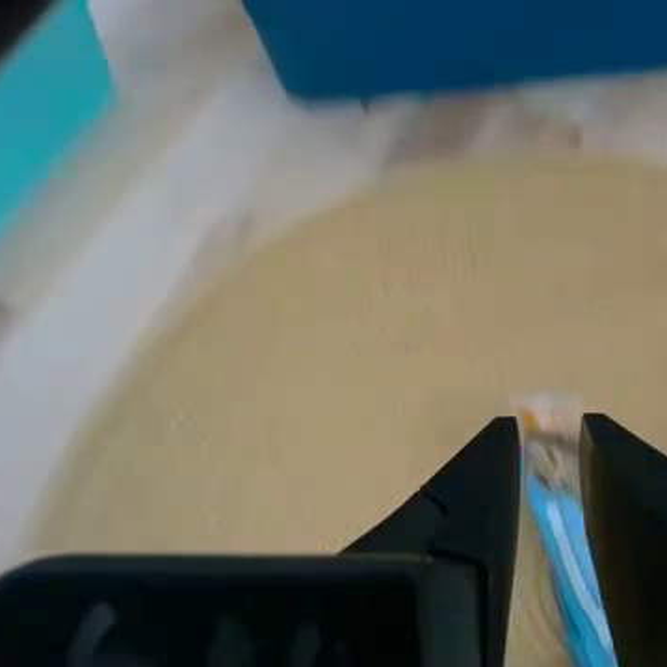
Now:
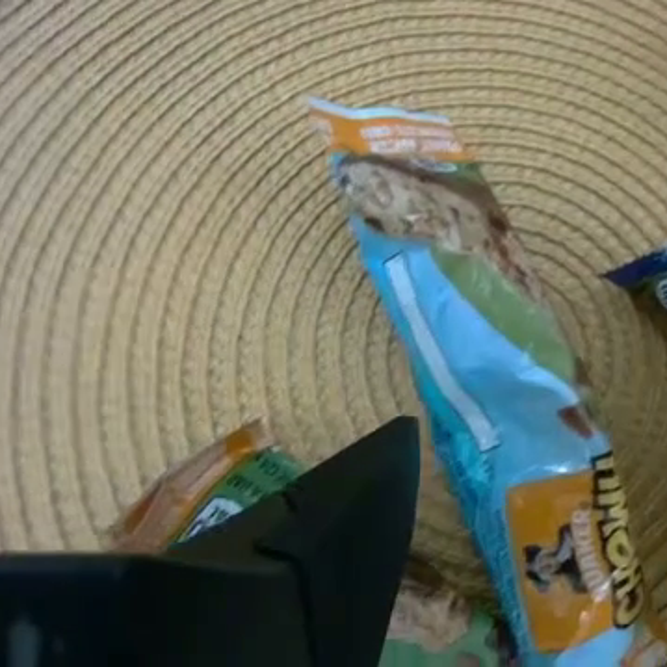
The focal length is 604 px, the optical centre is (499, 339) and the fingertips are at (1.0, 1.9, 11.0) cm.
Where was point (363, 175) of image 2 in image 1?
[537, 448]
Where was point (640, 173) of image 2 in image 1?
out of view
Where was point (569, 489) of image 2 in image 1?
out of view
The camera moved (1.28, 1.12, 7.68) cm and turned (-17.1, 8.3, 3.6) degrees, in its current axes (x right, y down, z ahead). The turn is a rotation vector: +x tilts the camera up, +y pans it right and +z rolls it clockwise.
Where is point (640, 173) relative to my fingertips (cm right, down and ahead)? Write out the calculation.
In image 1: out of view, so can't triangulate
Estimated depth ≈ 16.1 cm
Right of the camera = (x - centre x) * depth / focal length = (640 - 499) * 16.1 / 604 = 3.8 cm
Down from the camera = (y - centre y) * depth / focal length = (173 - 339) * 16.1 / 604 = -4.4 cm
From the fingertips = (right, down, depth) - fingertips = (3.8, -4.4, 16.1) - (1.0, 1.9, 11.0) = (2.8, -6.3, 5.1) cm
Between the fingers? no
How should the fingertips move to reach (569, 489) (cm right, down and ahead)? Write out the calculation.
In image 1: out of view, so can't triangulate
Estimated depth ≈ 11.3 cm
Right of the camera = (x - centre x) * depth / focal length = (569 - 499) * 11.3 / 604 = 1.3 cm
Down from the camera = (y - centre y) * depth / focal length = (489 - 339) * 11.3 / 604 = 2.8 cm
From the fingertips = (right, down, depth) - fingertips = (1.3, 2.8, 11.3) - (1.0, 1.9, 11.0) = (0.3, 0.9, 0.3) cm
Between the fingers? yes
